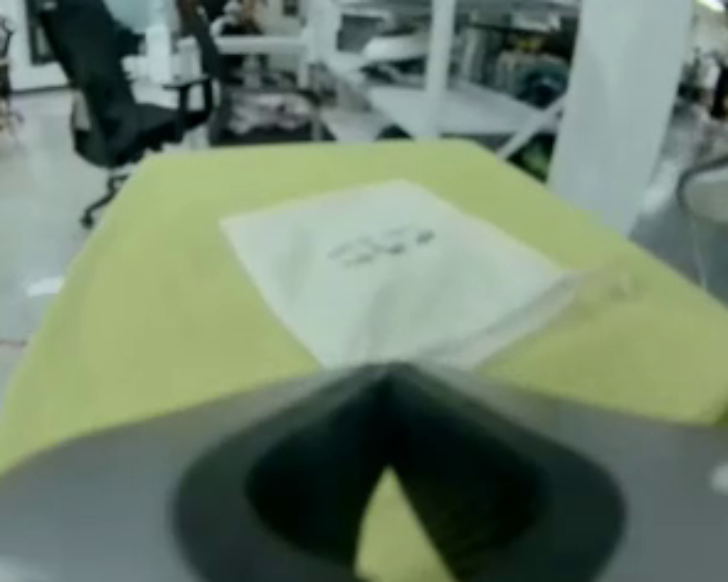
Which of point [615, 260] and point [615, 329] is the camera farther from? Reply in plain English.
It would be point [615, 260].
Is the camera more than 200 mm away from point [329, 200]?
Yes
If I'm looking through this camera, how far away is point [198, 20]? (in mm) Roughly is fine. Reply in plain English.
Around 1006 mm.
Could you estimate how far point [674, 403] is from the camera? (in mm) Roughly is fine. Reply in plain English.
234 mm, roughly.
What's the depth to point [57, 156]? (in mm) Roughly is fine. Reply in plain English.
Close to 2232 mm.
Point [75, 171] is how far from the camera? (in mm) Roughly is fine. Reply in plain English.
Looks like 2051 mm.
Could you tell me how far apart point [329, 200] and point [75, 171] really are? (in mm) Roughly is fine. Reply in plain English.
Just about 2569 mm.
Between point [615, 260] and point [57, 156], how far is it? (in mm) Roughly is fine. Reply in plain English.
Best guess: 3324 mm.
